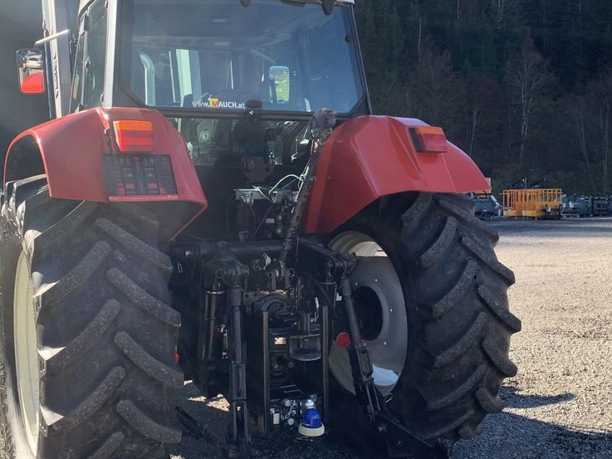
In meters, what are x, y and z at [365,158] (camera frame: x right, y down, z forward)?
(0.28, -0.34, 3.36)

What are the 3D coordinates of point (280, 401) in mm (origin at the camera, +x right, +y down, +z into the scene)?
(-126, 818, 3330)

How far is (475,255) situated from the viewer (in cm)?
339

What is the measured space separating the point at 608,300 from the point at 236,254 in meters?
6.58

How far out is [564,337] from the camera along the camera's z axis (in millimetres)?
6655

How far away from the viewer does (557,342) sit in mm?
6461

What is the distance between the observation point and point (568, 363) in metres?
5.70

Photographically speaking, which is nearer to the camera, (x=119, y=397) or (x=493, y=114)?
(x=119, y=397)

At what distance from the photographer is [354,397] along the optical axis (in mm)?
3679

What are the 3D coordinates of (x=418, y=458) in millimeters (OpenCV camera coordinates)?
(553, 1132, 3521)

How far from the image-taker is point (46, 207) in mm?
2803

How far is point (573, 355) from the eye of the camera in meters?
5.96

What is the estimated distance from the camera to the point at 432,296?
3251 millimetres

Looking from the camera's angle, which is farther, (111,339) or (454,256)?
(454,256)

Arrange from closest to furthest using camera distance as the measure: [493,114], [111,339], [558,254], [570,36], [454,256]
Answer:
[111,339] < [454,256] < [558,254] < [493,114] < [570,36]

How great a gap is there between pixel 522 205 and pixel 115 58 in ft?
92.0

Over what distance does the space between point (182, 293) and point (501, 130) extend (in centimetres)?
4486

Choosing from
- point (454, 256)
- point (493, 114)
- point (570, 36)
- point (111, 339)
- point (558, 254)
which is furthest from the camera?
point (570, 36)

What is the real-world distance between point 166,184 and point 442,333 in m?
1.45

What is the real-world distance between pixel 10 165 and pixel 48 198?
1.06m

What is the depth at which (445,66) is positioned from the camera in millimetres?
42466

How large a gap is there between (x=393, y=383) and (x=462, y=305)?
721 millimetres
